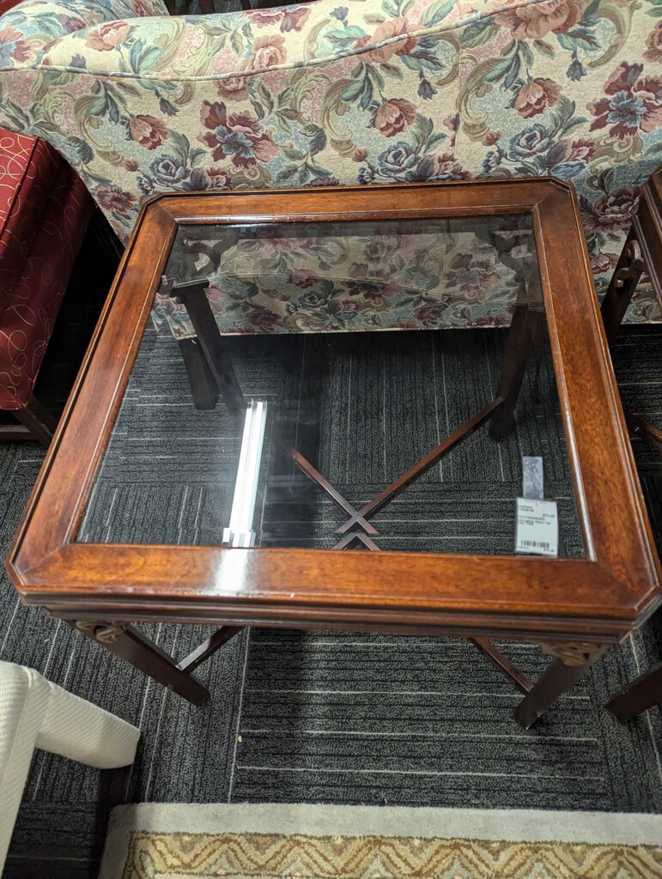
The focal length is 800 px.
Measured across, the white price tag comes to 42 mm.
The beveled glass tabletop measures 567 mm across.
From the camera's viewpoint, the closer of the beveled glass tabletop and the white price tag is the white price tag.
